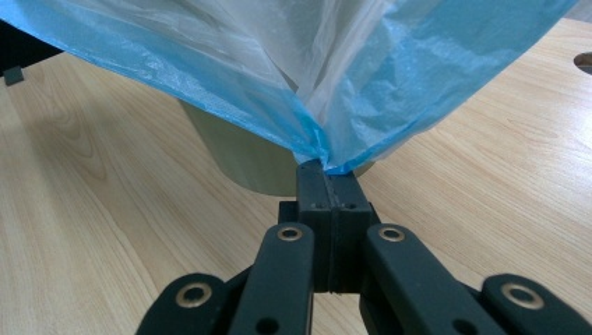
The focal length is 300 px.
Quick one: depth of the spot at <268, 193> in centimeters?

23.2

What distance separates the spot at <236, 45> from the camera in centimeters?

11.2

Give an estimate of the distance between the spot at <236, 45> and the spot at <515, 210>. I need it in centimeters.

20.9

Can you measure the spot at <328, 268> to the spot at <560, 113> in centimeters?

29.2

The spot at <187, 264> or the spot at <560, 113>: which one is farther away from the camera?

spot at <560, 113>

